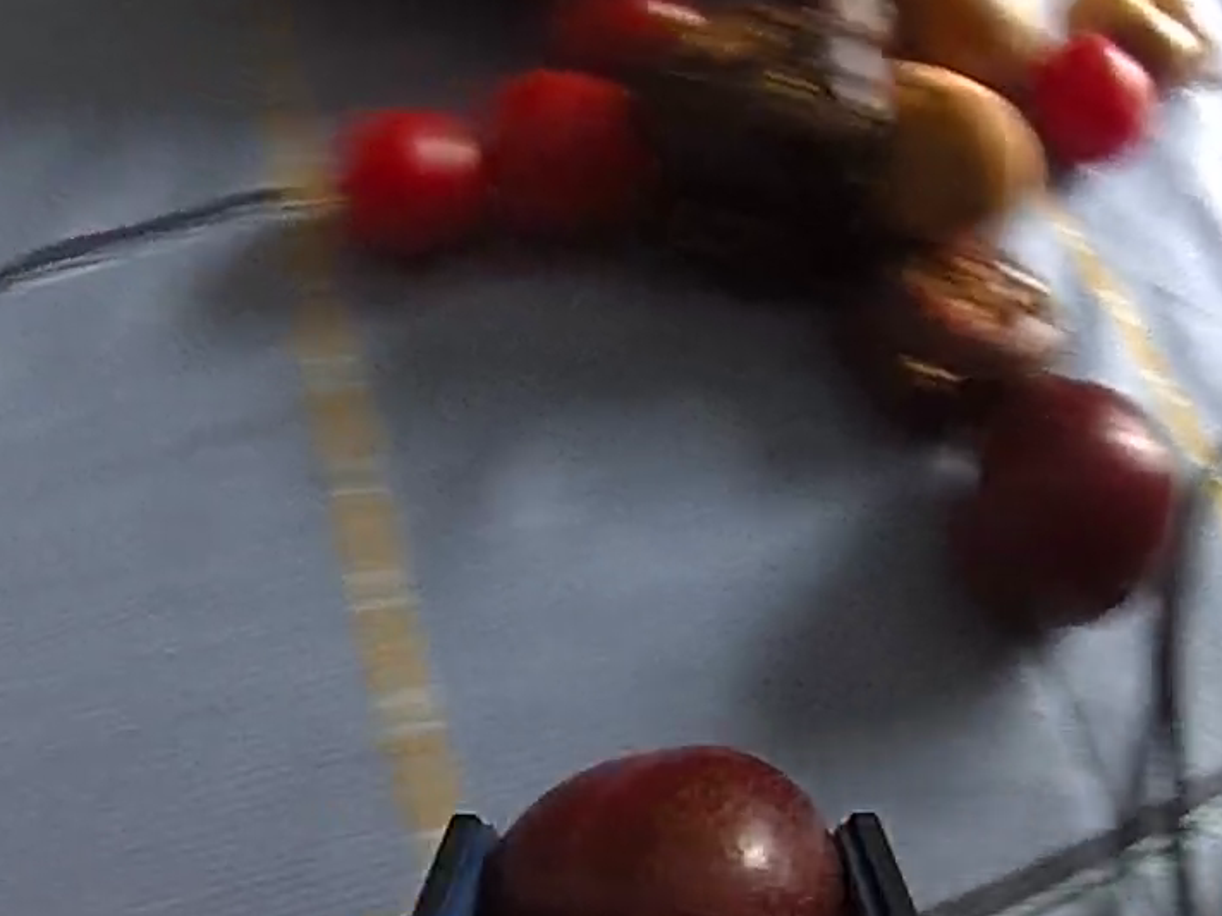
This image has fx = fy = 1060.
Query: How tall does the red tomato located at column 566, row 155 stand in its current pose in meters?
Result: 0.025 meters
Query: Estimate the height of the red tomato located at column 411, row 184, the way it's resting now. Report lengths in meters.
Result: 0.022 meters
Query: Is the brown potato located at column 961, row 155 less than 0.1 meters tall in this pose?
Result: yes
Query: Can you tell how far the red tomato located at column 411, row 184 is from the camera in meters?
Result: 0.170 meters
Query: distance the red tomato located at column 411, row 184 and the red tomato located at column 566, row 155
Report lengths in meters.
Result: 0.027 meters
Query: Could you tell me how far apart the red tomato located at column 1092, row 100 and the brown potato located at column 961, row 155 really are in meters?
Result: 0.079 meters
